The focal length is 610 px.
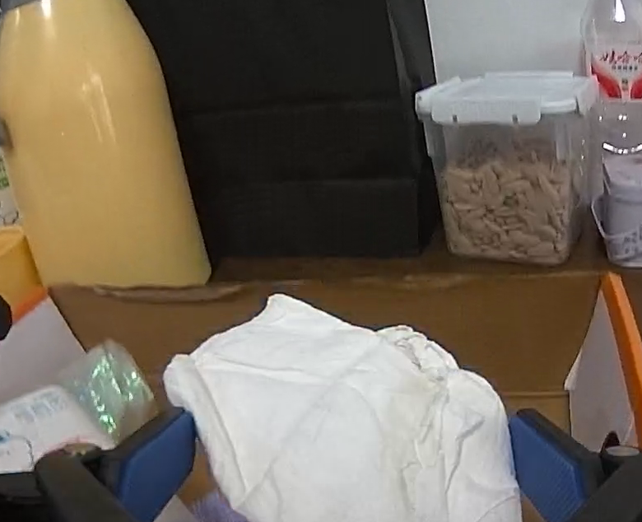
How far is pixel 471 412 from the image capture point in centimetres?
12.8

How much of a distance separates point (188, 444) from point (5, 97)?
1.151 ft

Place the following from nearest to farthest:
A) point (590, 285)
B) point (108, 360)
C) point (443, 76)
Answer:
1. point (590, 285)
2. point (108, 360)
3. point (443, 76)

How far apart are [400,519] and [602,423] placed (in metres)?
0.134

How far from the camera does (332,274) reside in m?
0.480

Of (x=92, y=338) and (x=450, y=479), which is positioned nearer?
(x=450, y=479)

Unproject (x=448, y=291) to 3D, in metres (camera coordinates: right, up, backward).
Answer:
(0.059, -0.014, -0.283)

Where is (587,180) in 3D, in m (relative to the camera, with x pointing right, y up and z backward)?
(0.196, 0.060, -0.420)

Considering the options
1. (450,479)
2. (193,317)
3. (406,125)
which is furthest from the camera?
(406,125)

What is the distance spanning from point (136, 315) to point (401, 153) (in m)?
0.226

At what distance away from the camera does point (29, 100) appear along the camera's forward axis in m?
0.378

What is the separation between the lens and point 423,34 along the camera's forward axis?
46.7cm

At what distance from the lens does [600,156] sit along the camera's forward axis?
0.432 metres

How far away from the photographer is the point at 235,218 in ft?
1.742

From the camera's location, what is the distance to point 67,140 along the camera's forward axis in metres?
0.392

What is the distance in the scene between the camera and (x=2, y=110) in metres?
0.383

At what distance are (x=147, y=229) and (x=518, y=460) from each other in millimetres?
364

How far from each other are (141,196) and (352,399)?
0.333 meters

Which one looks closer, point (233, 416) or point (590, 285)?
point (233, 416)

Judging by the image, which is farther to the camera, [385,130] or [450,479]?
[385,130]

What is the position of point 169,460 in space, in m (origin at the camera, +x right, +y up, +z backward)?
(-0.032, -0.041, -0.120)

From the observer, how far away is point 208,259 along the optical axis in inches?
19.68
